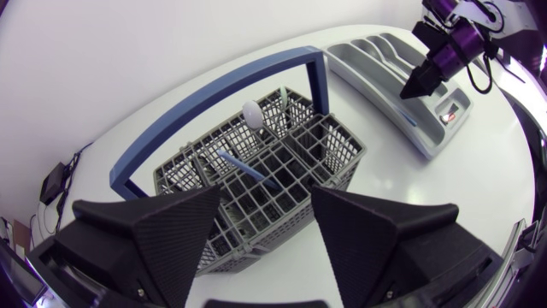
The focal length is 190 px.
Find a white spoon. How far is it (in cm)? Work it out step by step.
Location: (252, 113)
Opposite edges: (247, 101), (259, 129)
Apparent size = √((259 - 247)² + (129 - 101)²) = 30 px
Actual size ≈ 3.7 cm
Distance = focal length × actual size / apparent size = 190 × 3.7 / 30 = 23.4 cm
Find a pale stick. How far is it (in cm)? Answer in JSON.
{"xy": [283, 98], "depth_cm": 23.5}
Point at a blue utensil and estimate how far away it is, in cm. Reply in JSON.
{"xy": [248, 167], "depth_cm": 18.7}
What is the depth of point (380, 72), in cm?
36.9
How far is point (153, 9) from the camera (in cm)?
37.8
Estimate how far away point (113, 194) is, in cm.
36.3
